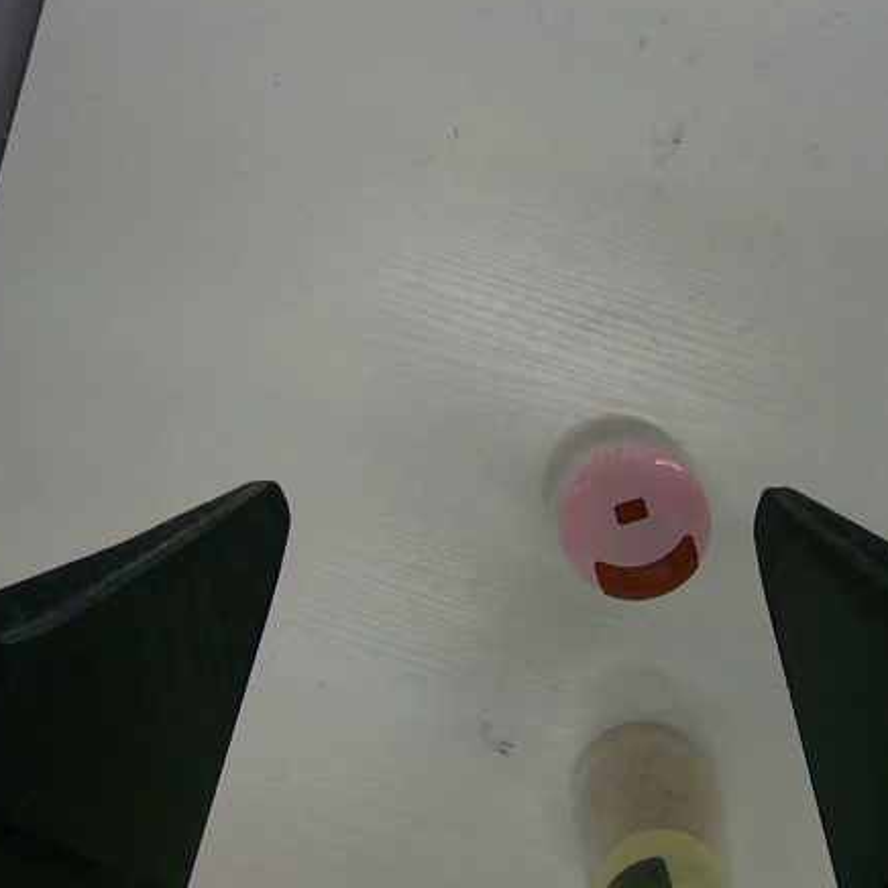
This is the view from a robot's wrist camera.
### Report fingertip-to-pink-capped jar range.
3.7 inches

